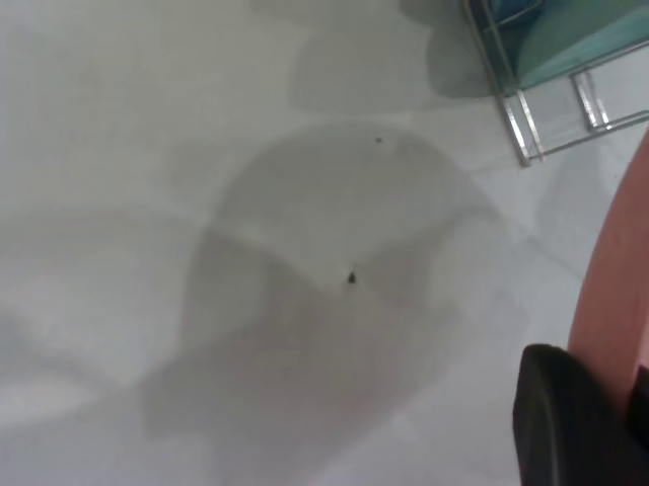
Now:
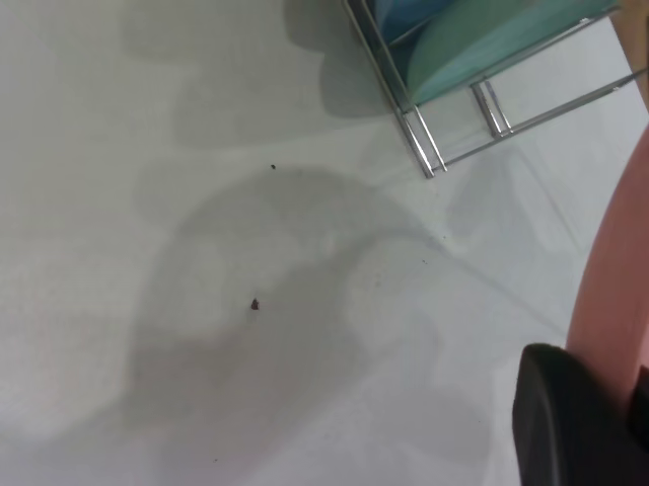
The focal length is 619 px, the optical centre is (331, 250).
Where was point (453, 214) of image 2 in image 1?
[545, 206]
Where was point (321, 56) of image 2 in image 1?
[430, 31]
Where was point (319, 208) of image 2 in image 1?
[418, 187]
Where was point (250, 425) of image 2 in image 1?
[340, 397]
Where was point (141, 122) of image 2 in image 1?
[259, 83]
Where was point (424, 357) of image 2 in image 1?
[506, 350]
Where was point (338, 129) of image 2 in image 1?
[440, 108]
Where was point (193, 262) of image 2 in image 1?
[297, 229]
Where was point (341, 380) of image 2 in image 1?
[426, 363]
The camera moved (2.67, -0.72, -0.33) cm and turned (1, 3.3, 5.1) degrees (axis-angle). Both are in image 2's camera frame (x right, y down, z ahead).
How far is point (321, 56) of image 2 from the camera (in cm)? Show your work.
In image 1: (430, 31)
Lens distortion: small
Without the rotation = (430, 31) rotated by (-1, -3.3, -5.1) degrees = (374, 38)
Parallax in x = 374 - 321 = 53 px
Pixels from centre = 374 - 331 = 43 px
Depth = (focal length · move right - pixels from centre · move ahead) / parallax = (619 · 2.67 - 43 · (-0.33)) / 53 = (1652.73 - (-14.19)) / 53 = 1666.92 / 53 = 31.5 cm
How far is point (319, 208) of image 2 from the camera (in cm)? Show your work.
In image 1: (418, 187)
Lens distortion: small
Without the rotation = (418, 187) rotated by (-1, -3.3, -5.1) degrees = (376, 192)
Parallax in x = 376 - 319 = 57 px
Pixels from centre = 376 - 331 = 45 px
Depth = (focal length · move right - pixels from centre · move ahead) / parallax = (619 · 2.67 - 45 · (-0.33)) / 57 = (1652.73 - (-14.85)) / 57 = 1667.58 / 57 = 29.3 cm
